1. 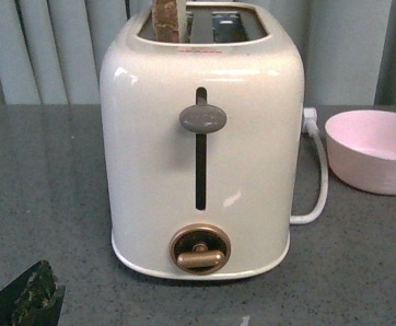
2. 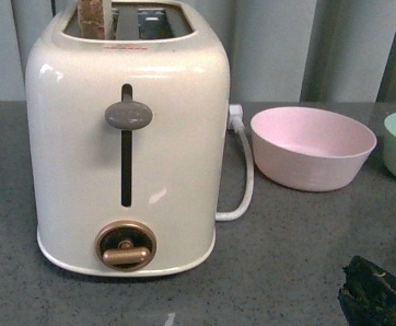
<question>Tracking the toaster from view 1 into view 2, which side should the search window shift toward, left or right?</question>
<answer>left</answer>
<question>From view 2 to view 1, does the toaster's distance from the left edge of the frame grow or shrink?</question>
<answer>grow</answer>
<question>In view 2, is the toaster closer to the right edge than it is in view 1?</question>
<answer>no</answer>
